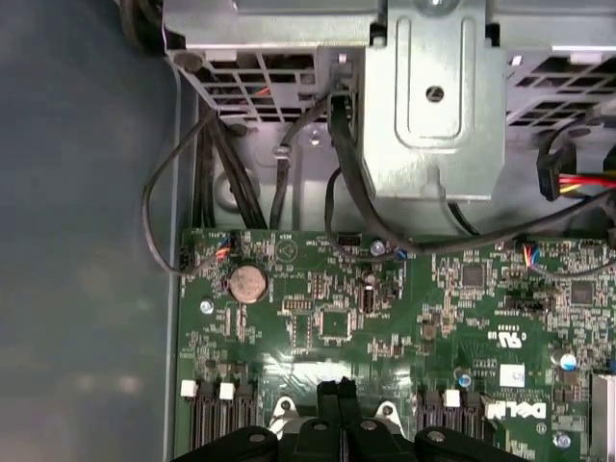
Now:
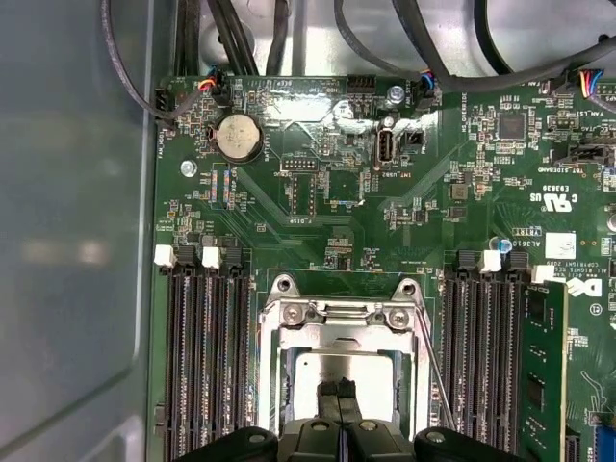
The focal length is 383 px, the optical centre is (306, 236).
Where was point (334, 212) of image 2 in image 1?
[326, 345]
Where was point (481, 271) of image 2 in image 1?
[444, 405]
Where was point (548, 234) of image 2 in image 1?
[502, 365]
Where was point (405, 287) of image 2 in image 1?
[385, 408]
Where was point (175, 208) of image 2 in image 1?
[195, 339]
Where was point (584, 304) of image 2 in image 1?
[532, 424]
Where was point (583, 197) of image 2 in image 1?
[531, 336]
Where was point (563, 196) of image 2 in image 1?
[514, 335]
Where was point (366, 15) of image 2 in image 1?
hidden
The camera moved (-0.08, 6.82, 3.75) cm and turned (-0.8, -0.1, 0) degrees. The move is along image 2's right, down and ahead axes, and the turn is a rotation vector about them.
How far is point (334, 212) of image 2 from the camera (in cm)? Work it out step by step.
Match in image 1: (326, 345)
Lens distortion: small
Corrected for the turn = (326, 345) rotated by (0.8, 0.1, 0) degrees = (327, 339)
Shift in y = 339 - 212 = 127 px
Pixels from centre = 339 - 236 = 103 px
Depth = (focal length × move down - pixels from centre × move ahead) / shift = (383 × 6.82 - 103 × 3.75) / 127 = (2612.06 - 386.25) / 127 = 2225.81 / 127 = 17.5 cm
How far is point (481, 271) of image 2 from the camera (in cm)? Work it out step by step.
Match in image 1: (444, 405)
Lens distortion: small
Corrected for the turn = (444, 405) rotated by (0.8, 0.1, 0) degrees = (444, 399)
Shift in y = 399 - 271 = 128 px
Pixels from centre = 399 - 236 = 163 px
Depth = (focal length × move down - pixels from centre × move ahead) / shift = (383 × 6.82 - 163 × 3.75) / 128 = (2612.06 - 611.25) / 128 = 2000.81 / 128 = 15.6 cm
